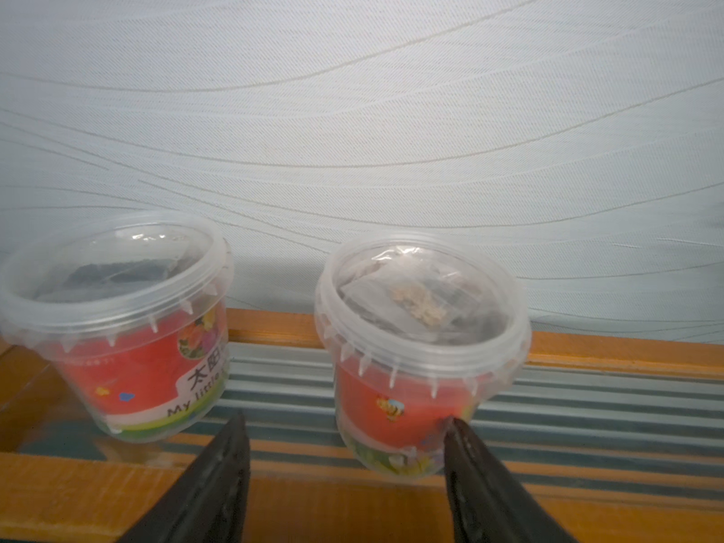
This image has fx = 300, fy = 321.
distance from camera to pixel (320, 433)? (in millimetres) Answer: About 126 millimetres
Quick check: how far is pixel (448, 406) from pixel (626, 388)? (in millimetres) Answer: About 125 millimetres
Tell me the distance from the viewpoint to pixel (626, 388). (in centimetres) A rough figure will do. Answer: About 16 centimetres
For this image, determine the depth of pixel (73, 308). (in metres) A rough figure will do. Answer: About 0.08 metres
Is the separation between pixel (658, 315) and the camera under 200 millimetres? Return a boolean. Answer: False
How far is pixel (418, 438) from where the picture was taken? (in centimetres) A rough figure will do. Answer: About 10 centimetres
